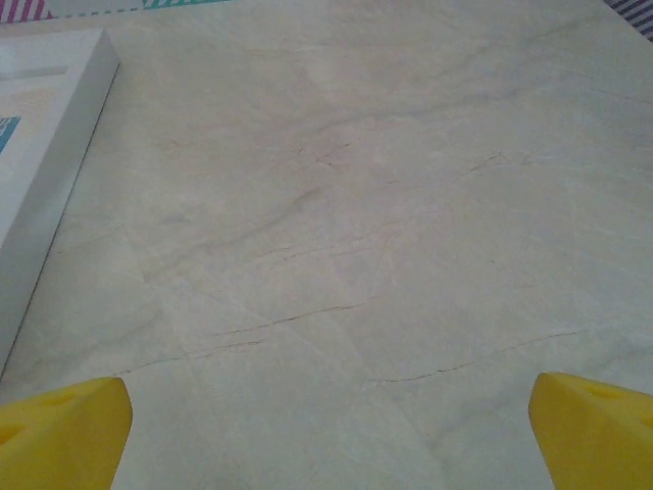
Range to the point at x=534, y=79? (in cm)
~26.0 centimetres
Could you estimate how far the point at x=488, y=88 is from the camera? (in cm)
~25.7 centimetres
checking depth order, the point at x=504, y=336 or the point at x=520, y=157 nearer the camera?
the point at x=504, y=336
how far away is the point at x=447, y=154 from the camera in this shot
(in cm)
~22.1 centimetres
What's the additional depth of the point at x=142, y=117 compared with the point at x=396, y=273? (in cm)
~8.2 centimetres
